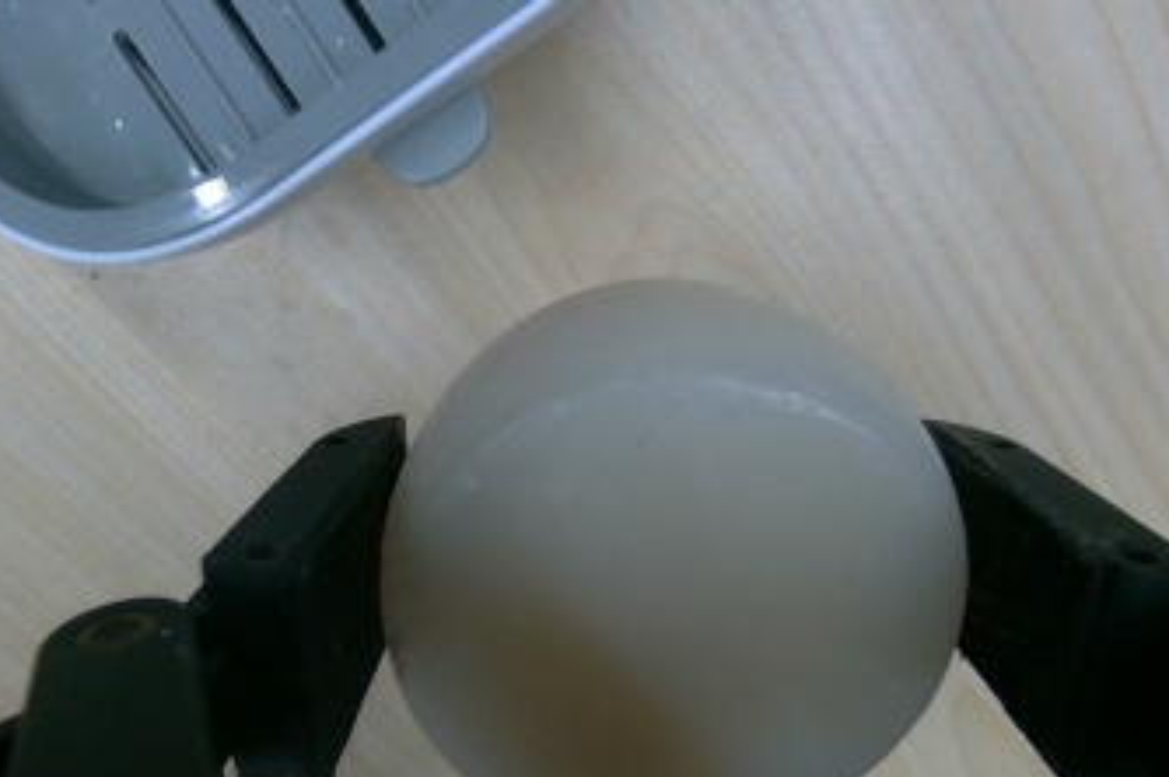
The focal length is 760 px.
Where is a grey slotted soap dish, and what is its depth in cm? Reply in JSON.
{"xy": [117, 124], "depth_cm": 12.4}
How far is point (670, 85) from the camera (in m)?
0.159
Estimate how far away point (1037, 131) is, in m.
0.170
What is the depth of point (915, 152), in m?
0.169
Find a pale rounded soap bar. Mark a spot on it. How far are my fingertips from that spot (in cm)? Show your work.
Where the fingertips would meet: pixel (653, 463), depth ≈ 11.2 cm
Pale rounded soap bar: pixel (673, 540), depth ≈ 7.5 cm
Forward = object depth − fingertip depth = 7.5 − 11.2 = -3.7 cm
Right of the fingertips ≈ -0.1 cm
Down from the fingertips ≈ 0.5 cm
Distance = √(forward² + right² + down²) = √((-3.7)² + (-0.1)² + 0.5²) = 3.7 cm
